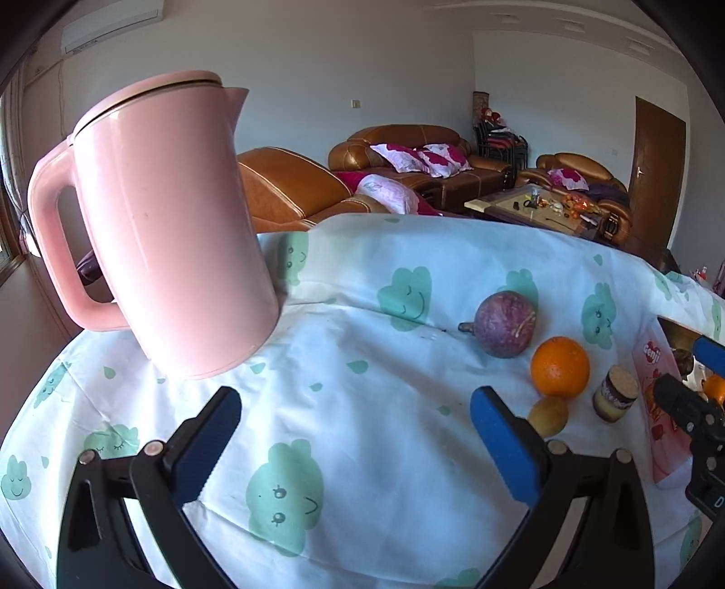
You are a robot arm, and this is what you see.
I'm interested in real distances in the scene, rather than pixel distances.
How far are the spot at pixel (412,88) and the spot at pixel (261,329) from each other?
About 137.7 inches apart.
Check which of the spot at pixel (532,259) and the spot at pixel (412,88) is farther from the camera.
The spot at pixel (412,88) is further.
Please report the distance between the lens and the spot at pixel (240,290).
Looks like 7.6 inches.
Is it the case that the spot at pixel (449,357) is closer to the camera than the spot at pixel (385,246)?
Yes
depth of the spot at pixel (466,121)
126.7 inches or so.
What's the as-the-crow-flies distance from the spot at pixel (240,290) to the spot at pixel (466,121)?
Roughly 177.4 inches in a straight line.
